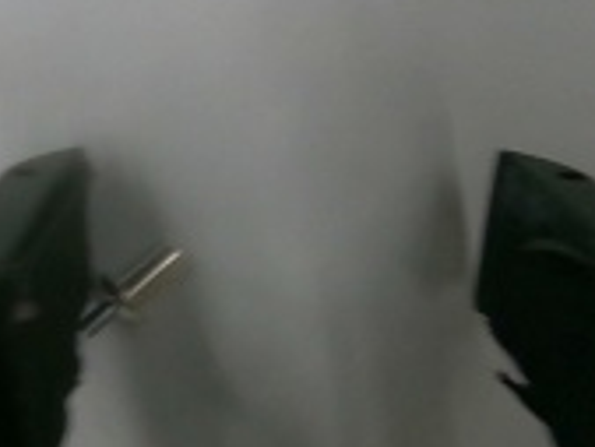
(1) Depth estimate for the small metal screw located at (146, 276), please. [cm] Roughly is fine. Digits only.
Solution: 11
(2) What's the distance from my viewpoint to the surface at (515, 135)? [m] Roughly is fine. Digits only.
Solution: 0.12
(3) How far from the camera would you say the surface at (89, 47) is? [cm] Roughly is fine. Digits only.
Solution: 11
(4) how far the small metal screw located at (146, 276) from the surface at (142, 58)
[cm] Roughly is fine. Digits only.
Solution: 3
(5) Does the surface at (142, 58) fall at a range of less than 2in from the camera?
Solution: no
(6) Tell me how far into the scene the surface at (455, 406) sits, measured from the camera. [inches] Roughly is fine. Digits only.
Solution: 5
